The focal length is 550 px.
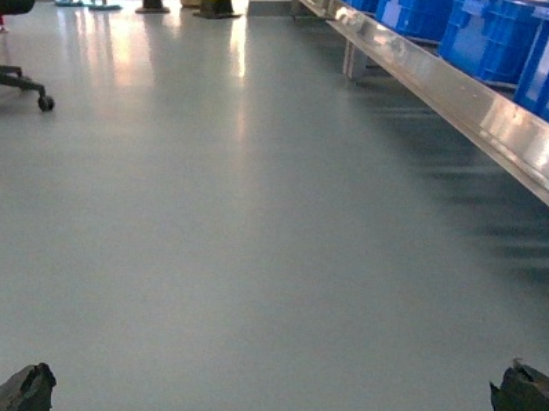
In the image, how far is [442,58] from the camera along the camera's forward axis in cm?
133.1

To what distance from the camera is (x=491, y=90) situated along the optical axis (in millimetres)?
1108

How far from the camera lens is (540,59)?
1025 millimetres

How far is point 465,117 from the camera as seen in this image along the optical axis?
117.6 centimetres

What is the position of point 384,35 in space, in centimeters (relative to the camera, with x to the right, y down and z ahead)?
(31.6, -49.7, 171.2)

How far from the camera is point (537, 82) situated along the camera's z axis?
1027 millimetres

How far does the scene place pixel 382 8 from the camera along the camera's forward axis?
1.806 metres

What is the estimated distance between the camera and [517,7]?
1153 millimetres

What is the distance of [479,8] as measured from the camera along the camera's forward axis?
128.3cm

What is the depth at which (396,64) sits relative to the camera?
5.212ft

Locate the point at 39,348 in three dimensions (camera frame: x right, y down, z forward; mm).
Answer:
(-412, 250, 917)
